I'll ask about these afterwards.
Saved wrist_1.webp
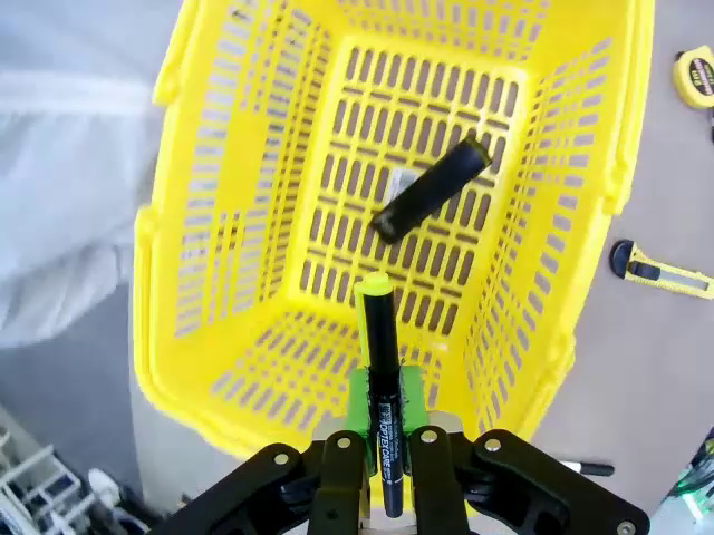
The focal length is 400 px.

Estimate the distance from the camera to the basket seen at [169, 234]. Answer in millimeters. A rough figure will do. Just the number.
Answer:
241
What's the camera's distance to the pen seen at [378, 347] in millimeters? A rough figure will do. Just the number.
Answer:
136
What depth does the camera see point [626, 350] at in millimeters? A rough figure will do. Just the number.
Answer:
348
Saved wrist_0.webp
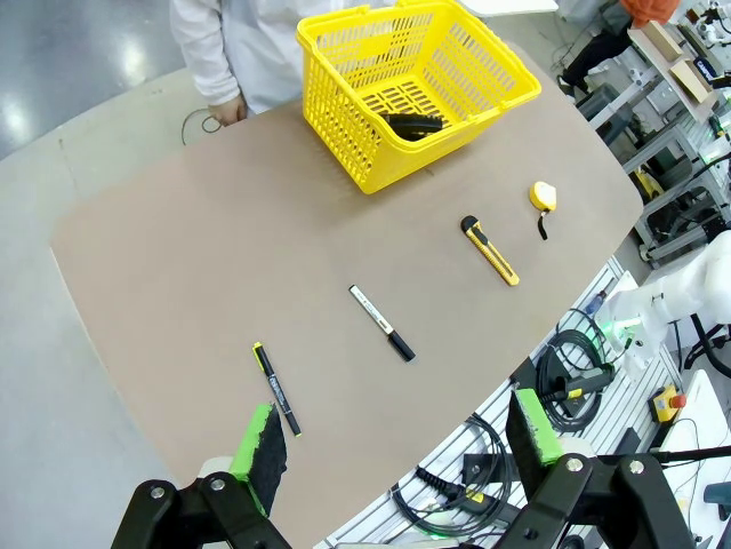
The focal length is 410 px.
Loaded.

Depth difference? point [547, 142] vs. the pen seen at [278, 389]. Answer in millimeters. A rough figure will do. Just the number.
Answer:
336
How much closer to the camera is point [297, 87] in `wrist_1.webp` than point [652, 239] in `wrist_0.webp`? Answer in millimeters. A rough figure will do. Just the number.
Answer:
1796
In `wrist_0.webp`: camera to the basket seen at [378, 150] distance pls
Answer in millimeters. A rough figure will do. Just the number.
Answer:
522
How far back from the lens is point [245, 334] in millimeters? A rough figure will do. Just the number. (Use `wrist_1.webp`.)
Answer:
346
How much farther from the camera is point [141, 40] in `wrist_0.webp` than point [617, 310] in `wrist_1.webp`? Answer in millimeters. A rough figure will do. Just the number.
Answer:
1332
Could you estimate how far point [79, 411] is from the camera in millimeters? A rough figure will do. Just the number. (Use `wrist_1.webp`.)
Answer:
2047
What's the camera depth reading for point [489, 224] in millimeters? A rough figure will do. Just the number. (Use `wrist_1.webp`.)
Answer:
353
